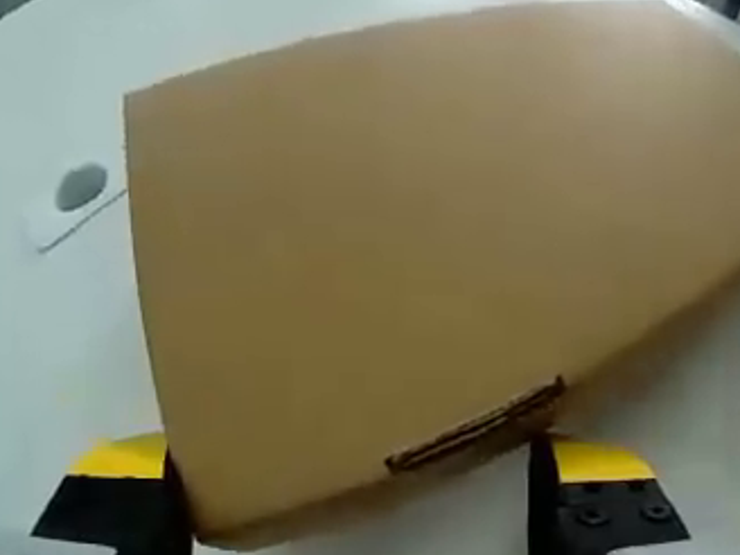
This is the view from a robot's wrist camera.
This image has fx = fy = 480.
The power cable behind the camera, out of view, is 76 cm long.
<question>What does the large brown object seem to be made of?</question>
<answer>It seems to be made of cardboard.</answer>
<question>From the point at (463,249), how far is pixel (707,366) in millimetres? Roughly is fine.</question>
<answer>approx. 170 mm</answer>
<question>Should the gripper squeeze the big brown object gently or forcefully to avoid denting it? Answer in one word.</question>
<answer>Gently</answer>
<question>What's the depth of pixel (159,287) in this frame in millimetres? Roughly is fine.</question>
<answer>approx. 111 mm</answer>
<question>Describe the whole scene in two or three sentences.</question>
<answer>A large, plain brown cardboard object lies on a white surface and fills most of the view. Two black and yellow gripper fingers reach in from the bottom edge, near a dark slot in the cardboard. On the left, a pale piece with a grey oval on it is partly hidden by the cardboard.</answer>
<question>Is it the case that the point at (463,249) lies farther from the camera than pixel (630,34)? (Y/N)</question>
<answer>N</answer>
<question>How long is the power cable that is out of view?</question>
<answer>The power cable is 76 cm long.</answer>
